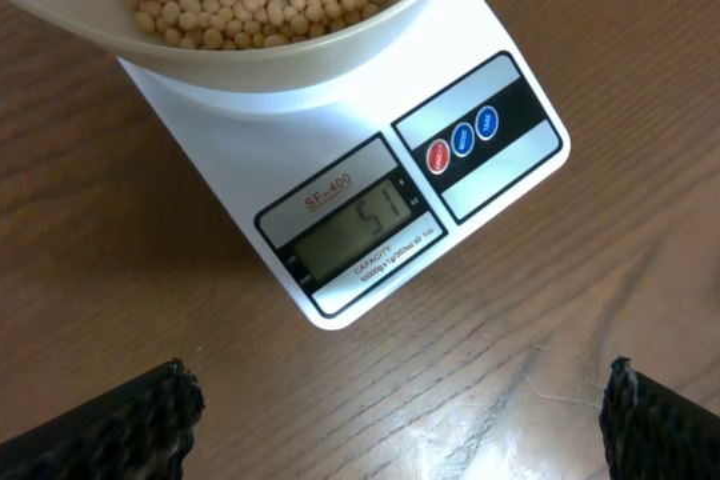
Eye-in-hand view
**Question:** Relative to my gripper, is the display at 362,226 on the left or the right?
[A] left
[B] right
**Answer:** A

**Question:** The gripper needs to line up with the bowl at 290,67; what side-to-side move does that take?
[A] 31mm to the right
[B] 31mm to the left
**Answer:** B

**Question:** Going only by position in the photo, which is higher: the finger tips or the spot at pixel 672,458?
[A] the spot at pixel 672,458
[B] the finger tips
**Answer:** B

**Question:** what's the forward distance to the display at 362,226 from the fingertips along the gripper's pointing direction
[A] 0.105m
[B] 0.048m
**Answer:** A

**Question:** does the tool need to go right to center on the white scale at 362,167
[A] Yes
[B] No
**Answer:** B

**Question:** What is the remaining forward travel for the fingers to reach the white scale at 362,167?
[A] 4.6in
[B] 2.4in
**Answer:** A

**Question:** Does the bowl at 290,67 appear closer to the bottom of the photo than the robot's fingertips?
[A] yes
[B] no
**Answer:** B

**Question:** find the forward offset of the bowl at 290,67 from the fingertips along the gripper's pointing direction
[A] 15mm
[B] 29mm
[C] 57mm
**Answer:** C

